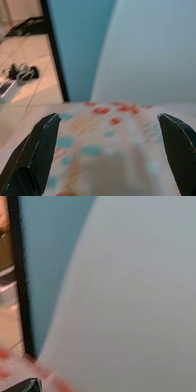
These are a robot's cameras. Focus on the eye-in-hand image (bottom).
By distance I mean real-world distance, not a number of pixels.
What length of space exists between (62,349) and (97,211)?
13.7 centimetres

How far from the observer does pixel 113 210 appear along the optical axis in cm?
36.7

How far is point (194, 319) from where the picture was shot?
0.33 metres

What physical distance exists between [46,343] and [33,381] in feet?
1.05

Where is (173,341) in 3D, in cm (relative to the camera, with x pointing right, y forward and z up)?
(6.4, 34.2, -4.1)

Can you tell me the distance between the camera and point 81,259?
1.272 feet

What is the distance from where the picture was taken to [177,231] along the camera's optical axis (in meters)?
0.33

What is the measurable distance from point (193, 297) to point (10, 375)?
0.16 metres

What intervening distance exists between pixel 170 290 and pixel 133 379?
0.290 feet

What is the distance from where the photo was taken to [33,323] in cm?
53.1

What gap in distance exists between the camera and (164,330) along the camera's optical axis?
34.6cm

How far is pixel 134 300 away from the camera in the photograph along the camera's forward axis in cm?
36.0

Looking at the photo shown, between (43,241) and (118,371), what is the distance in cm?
17.9

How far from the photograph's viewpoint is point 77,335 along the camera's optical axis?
399mm

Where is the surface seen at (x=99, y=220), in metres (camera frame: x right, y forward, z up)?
(0.002, 0.376, 0.064)

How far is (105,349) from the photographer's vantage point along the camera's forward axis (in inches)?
15.00

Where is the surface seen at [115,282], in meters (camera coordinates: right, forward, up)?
(0.016, 0.370, 0.010)
